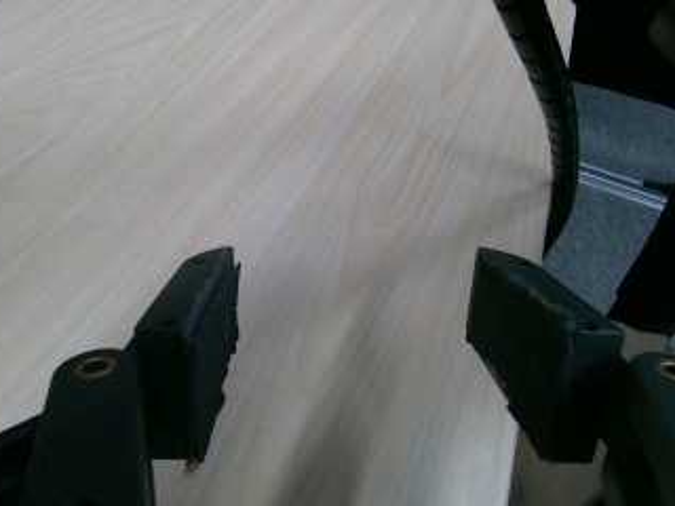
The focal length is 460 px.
Does the camera see the spot at pixel 583,226 at a greater distance than the spot at pixel 416,230? Write 1 for yes and 0 for no. 1
What distance separates the spot at pixel 76,327 from the camera? A rough figure will do. 153 mm
The spot at pixel 39,230 is how far from the camera? A rough figure will do. 175 mm
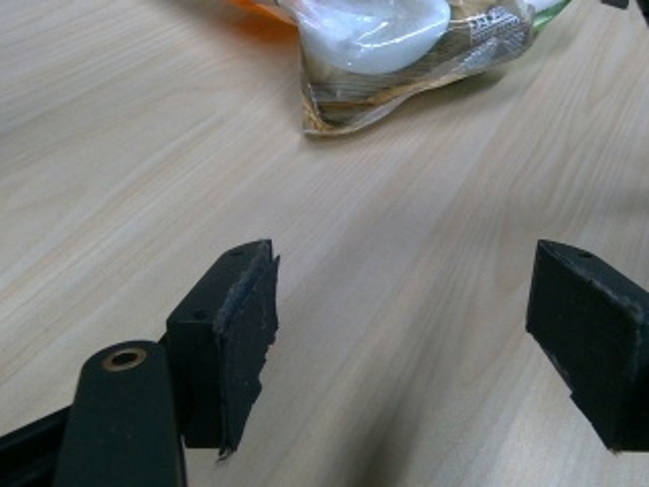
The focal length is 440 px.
Does the camera see the spot at pixel 207,252 at a greater distance than the spot at pixel 335,35? Write 1 for yes and 0 for no. 0
What distance separates the spot at pixel 461,33 from the camera? A rough figure will do. 217 mm
The spot at pixel 611,295 is how far from the camera? A rough figure will do. 70 mm
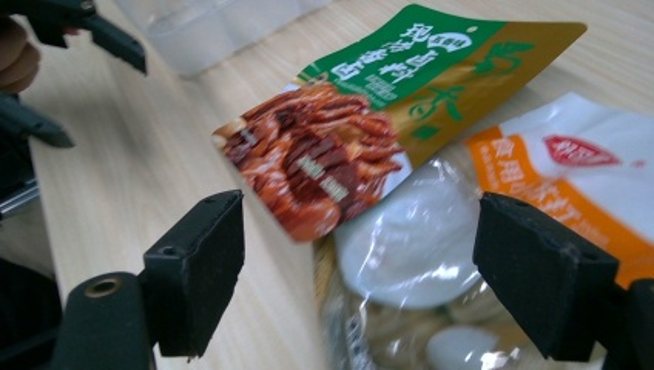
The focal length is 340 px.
Does the camera see the spot at pixel 249,208 at a greater distance than the spot at pixel 520,193? Write 1 for yes and 0 for no. 1
What distance separates the spot at pixel 22,224 from the camera? A rough figure will do. 359 mm
The spot at pixel 525,321 is how far from the camera? A rough figure will do. 76 mm
